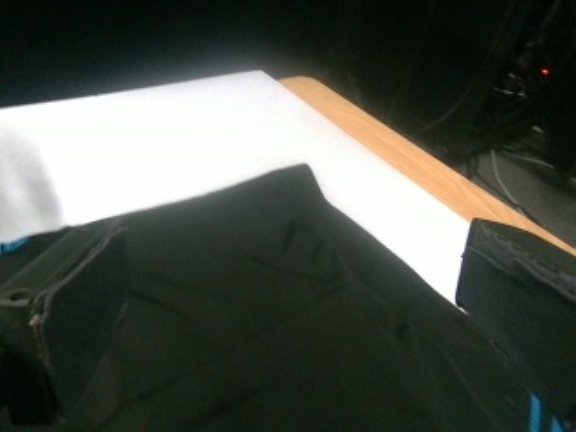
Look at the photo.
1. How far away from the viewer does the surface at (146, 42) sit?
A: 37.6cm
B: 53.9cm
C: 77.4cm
B
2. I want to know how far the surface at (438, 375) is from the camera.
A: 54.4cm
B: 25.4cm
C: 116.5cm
B
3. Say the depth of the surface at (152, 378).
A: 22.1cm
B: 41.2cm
A
